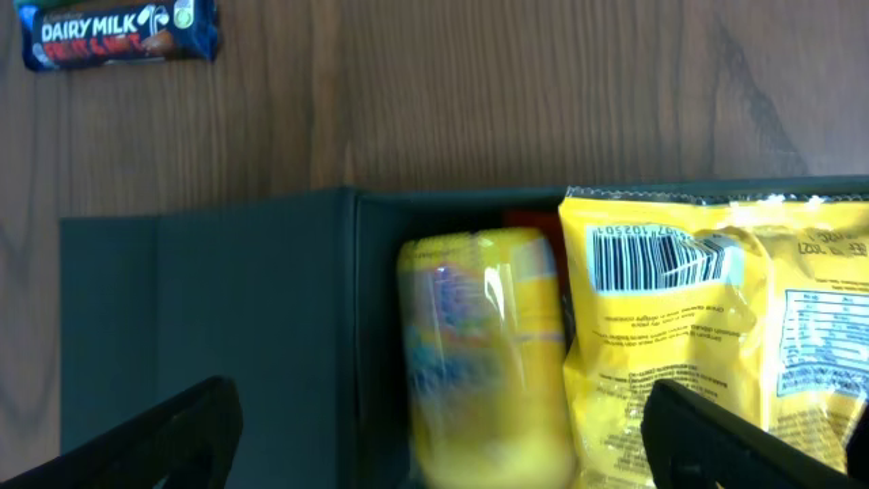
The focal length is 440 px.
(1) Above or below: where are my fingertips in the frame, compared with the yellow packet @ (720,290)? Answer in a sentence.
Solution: The fingertips appear below the yellow packet @ (720,290) in the frame.
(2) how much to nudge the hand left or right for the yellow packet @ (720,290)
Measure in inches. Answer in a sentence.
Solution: The lateral shift required before the jaws line up with the yellow packet @ (720,290) is 3 inches right.
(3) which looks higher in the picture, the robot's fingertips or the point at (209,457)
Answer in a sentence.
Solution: The robot's fingertips are higher in the picture.
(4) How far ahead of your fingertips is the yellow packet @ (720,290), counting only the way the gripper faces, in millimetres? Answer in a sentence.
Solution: In the gripper's forward direction, the gap from the tips to the yellow packet @ (720,290) measures 39 millimetres.
